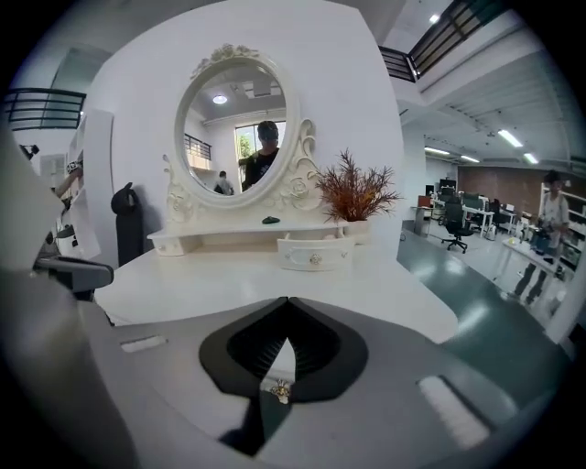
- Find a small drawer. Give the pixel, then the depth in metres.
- (315, 253), 0.296 m
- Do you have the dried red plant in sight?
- yes
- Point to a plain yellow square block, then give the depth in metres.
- I can't find the plain yellow square block in this picture.
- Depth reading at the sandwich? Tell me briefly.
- I can't tell, because I don't see any sandwich.
